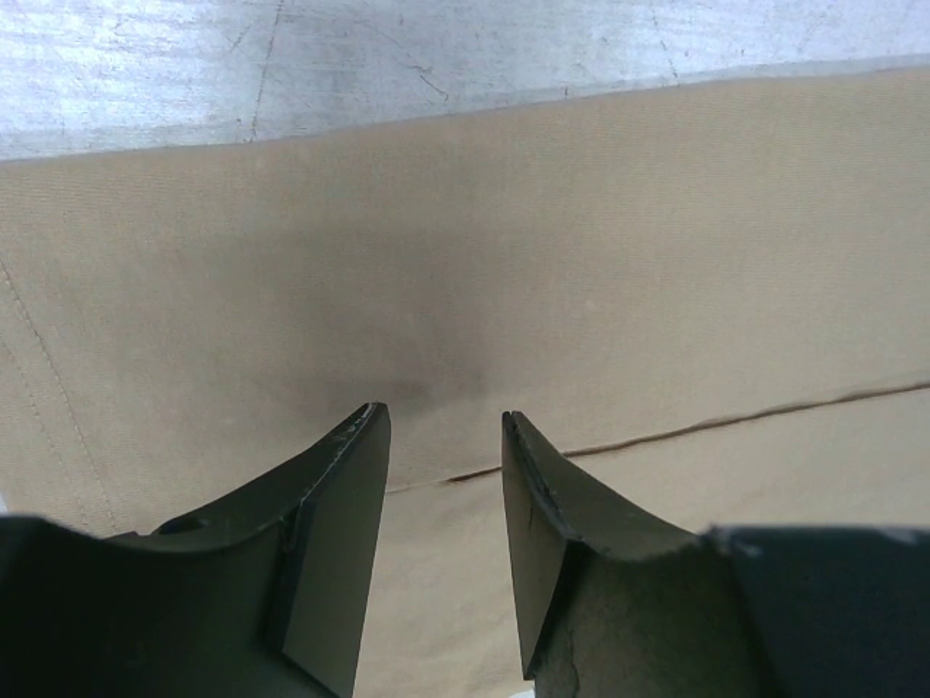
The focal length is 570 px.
* **gripper lateral delta to the tan cloth located at <618, 268>:** 0.05 meters to the right.
* **the tan cloth located at <618, 268> depth (from camera):** 0.17 meters.
